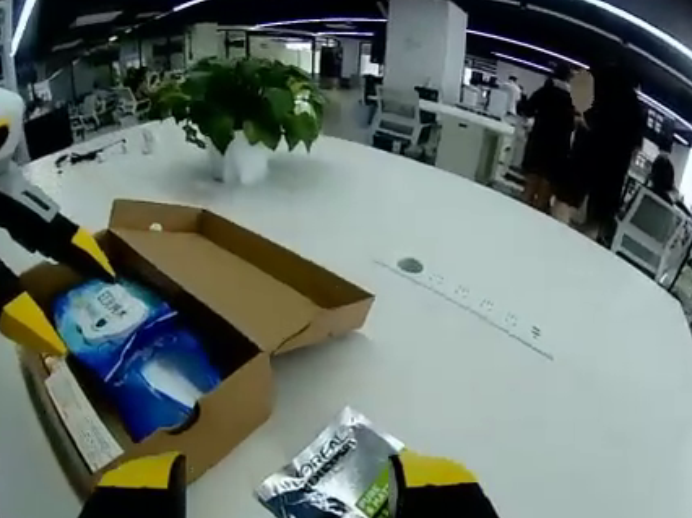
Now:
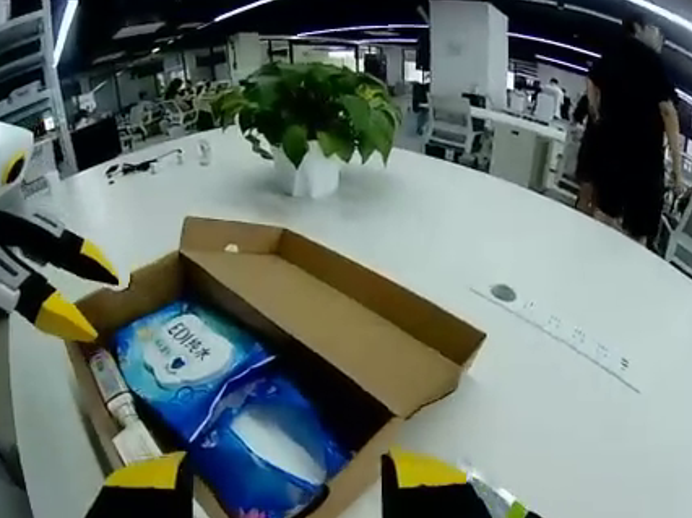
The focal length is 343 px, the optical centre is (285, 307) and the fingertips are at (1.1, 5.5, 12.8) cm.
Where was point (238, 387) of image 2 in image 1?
[148, 340]
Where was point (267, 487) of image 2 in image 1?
[162, 414]
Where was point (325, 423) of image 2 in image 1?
[212, 362]
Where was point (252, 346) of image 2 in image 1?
[160, 305]
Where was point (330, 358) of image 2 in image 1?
[221, 312]
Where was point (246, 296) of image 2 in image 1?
[159, 265]
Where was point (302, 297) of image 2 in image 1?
[210, 267]
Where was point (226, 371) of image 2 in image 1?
[138, 325]
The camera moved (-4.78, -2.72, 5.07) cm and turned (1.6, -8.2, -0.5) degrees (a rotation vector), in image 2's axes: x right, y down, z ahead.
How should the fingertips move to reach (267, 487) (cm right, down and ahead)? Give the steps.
Same point in image 1: (162, 414)
Lens distortion: too large to triangulate
Depth ≈ 19.9 cm
Right of the camera ≈ -1.2 cm
Down from the camera ≈ 11.6 cm
From the fingertips = (right, down, depth) − fingertips = (-1.2, 11.6, 19.9) − (1.1, 5.5, 12.8) = (-2.3, 6.1, 7.1) cm
Would closing now pinch that exact spot? no
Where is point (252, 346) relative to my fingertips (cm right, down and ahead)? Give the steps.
Same point in image 1: (160, 305)
Lens distortion: too large to triangulate
Depth ≈ 29.0 cm
Right of the camera = (x − centre x) × depth / focal length = (252 − 285) × 29.0 / 343 = -2.8 cm
Down from the camera = (y − centre y) × depth / focal length = (346 − 307) × 29.0 / 343 = 3.3 cm
From the fingertips = (right, down, depth) − fingertips = (-2.8, 3.3, 29.0) − (1.1, 5.5, 12.8) = (-3.9, -2.2, 16.2) cm
Would closing now pinch that exact spot? no
